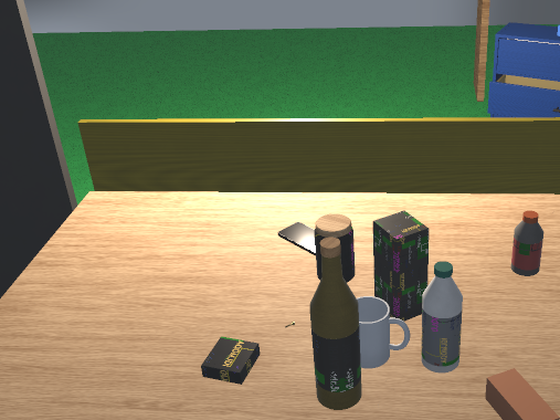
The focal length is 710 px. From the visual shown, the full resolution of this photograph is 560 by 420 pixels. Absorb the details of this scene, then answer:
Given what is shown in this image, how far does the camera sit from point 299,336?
1328 millimetres

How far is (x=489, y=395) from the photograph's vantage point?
44.31 inches

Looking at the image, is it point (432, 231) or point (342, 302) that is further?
point (432, 231)

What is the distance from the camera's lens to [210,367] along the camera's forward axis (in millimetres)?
1239

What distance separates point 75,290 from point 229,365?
45.8 cm

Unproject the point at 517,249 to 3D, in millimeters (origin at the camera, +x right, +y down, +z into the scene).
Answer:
(481, 80, 1406)

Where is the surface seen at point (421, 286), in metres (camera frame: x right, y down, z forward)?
(0.265, 0.144, 1.315)

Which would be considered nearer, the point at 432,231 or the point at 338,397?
the point at 338,397

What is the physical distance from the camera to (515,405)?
106.5cm

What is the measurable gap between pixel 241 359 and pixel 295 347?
0.110 m

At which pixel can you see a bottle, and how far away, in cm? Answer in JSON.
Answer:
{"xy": [441, 321], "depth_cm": 115.0}

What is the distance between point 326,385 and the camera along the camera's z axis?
1.138 meters

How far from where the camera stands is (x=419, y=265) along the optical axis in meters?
1.288

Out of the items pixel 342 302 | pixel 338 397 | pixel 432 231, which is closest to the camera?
pixel 342 302

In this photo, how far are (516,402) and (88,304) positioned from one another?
0.862 m

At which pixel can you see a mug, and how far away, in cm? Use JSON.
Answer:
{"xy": [377, 332], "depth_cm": 119.6}

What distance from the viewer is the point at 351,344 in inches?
43.24

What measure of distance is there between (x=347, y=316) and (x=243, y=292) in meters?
0.435

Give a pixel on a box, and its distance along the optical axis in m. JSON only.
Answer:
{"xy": [401, 263], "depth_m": 1.265}

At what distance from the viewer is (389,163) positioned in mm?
1787
